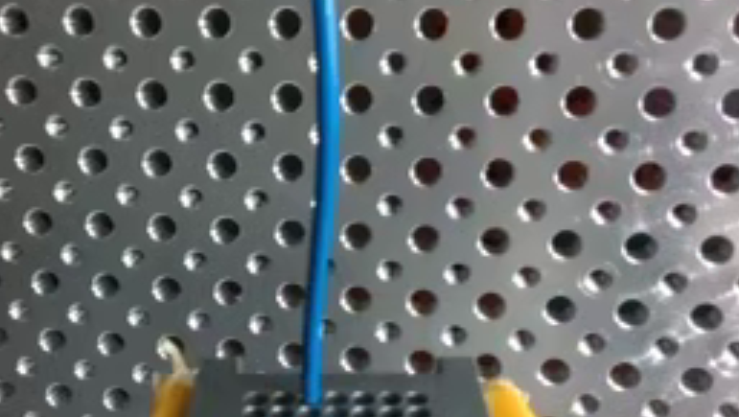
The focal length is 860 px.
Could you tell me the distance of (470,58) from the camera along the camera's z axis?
246 mm

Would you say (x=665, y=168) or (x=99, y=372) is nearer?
(x=665, y=168)

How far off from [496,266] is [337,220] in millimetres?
48

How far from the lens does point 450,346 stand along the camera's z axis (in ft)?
0.866

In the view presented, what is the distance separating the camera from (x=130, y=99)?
0.254 m

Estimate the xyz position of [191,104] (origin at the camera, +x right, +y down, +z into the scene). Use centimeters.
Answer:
(-5.2, -3.0, 25.3)

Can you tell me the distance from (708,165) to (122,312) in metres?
0.179

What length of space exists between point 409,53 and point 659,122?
2.75 inches

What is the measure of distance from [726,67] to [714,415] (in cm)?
10.2

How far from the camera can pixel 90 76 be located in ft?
0.831

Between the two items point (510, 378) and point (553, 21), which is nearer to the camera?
point (553, 21)

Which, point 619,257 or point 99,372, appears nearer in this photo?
point 619,257

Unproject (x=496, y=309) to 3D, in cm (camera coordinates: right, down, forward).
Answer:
(3.8, 3.1, 26.3)

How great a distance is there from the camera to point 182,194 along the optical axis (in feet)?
0.856

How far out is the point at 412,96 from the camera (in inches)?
9.67

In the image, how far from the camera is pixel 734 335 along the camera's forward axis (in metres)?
0.254

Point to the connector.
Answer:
(332,412)

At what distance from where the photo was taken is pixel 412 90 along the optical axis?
0.804 feet
